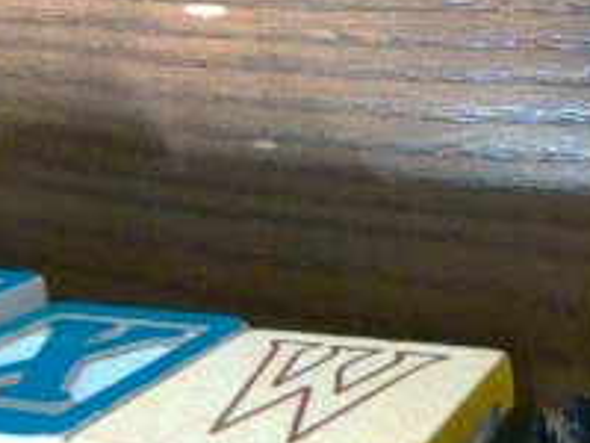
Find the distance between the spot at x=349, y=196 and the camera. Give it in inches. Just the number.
4.4

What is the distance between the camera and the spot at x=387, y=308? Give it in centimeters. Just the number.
11.2

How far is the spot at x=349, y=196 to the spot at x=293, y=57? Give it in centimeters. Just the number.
1.7

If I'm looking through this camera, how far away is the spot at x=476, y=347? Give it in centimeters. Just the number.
10.7

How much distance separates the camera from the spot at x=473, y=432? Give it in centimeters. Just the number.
9.4

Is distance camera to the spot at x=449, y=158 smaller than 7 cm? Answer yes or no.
No

